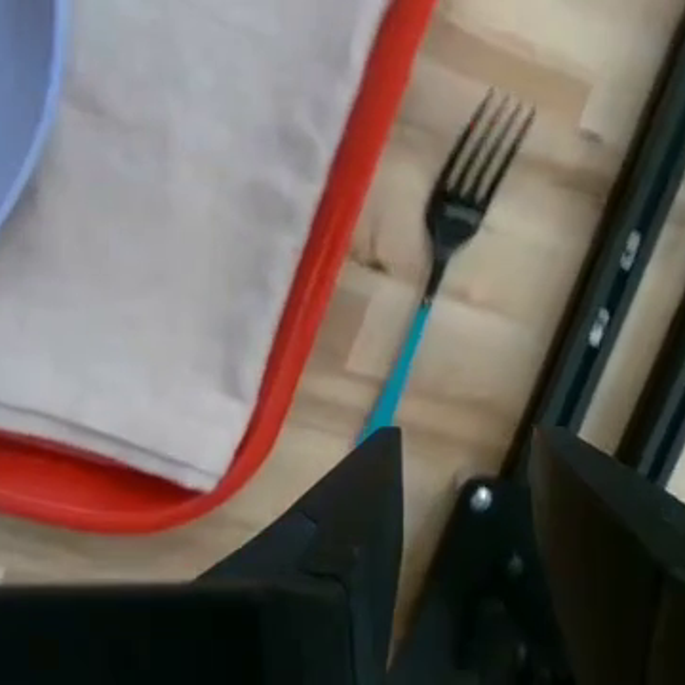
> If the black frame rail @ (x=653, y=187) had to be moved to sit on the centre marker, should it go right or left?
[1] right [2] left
[2]
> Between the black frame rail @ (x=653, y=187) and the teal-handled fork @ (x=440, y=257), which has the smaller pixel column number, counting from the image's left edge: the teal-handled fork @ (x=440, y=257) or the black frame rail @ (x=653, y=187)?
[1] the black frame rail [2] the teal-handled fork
[2]
